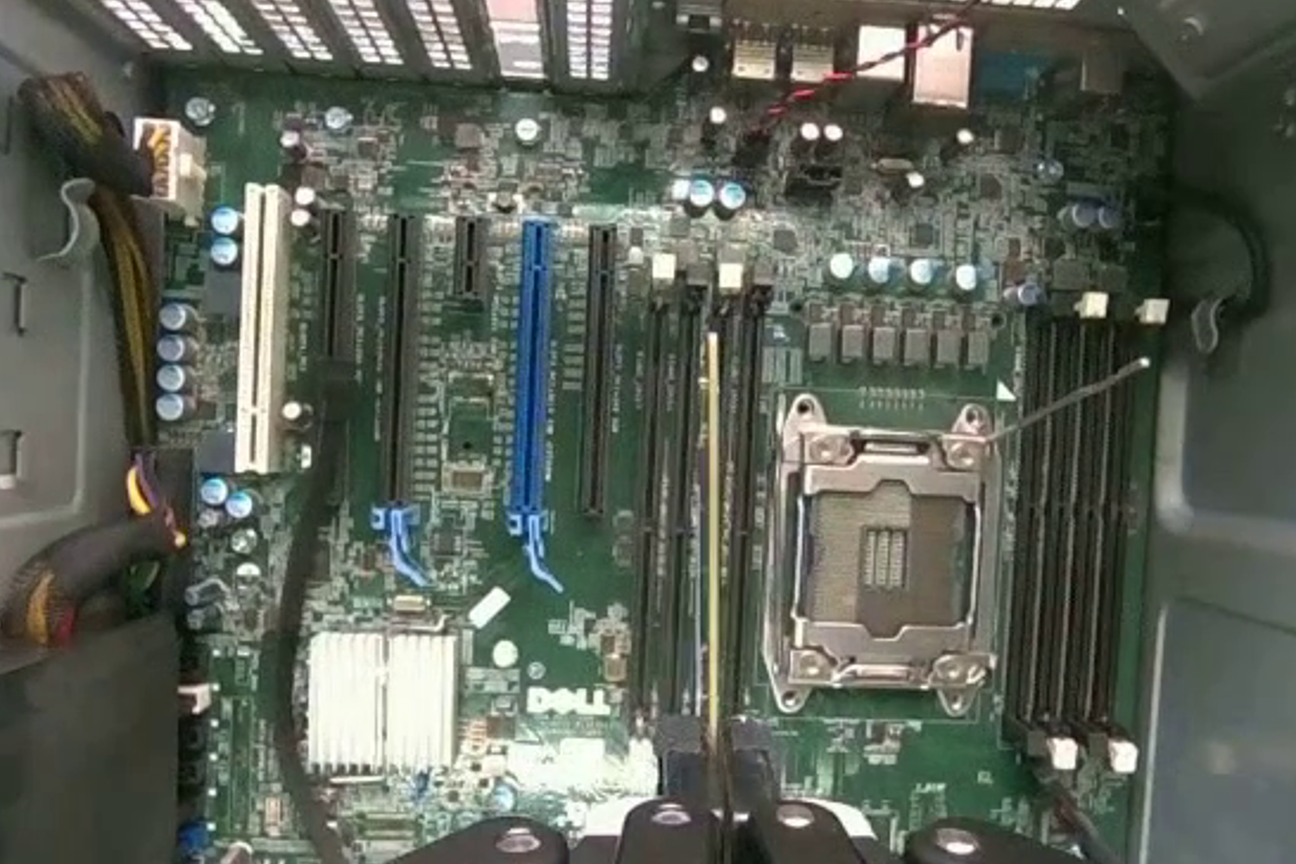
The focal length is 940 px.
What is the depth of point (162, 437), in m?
0.29
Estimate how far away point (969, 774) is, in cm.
31.1
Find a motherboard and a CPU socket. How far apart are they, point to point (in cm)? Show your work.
Motherboard: at (808, 509), depth ≈ 30.1 cm
CPU socket: at (881, 516), depth ≈ 30.3 cm
Gap in the image plane ≈ 2.4 cm
Depth gap = 30.3 - 30.1 = 0.2 cm
Straight-line distance = √(gap in the image plane² + depth gap²) = √(2.4² + 0.2²) = 2.4 cm
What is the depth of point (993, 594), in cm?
30.8
